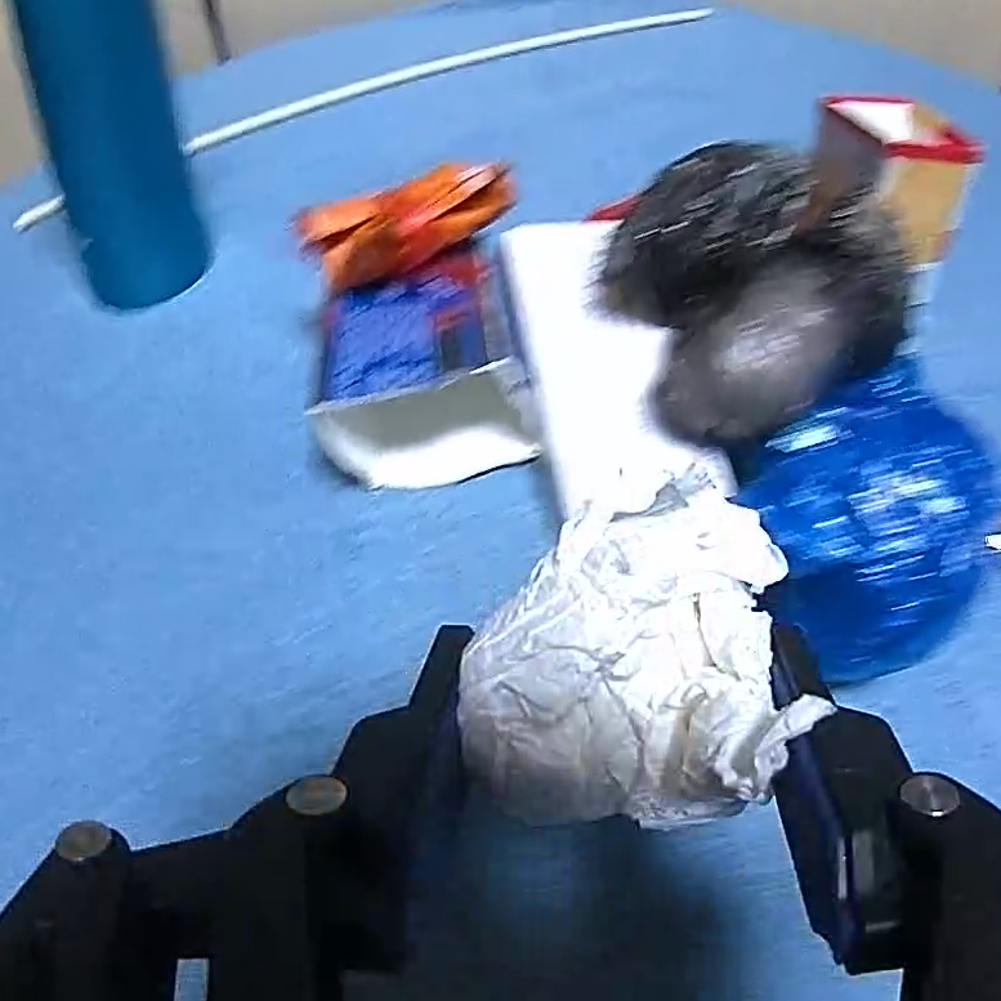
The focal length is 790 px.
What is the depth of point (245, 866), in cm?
6.2
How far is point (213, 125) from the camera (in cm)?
42.0
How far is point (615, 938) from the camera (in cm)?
15.0
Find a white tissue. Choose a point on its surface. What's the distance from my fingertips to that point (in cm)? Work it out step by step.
Where the fingertips would meet: at (609, 646), depth ≈ 13.1 cm
White tissue: at (616, 691), depth ≈ 9.8 cm
Ahead = object depth - fingertip depth = 9.8 - 13.1 = -3.3 cm
Right of the fingertips ≈ 0.1 cm
Down from the fingertips ≈ -0.3 cm
Total distance = √(ahead² + right² + down²) = √((-3.3)² + 0.1² + (-0.3)²) = 3.3 cm
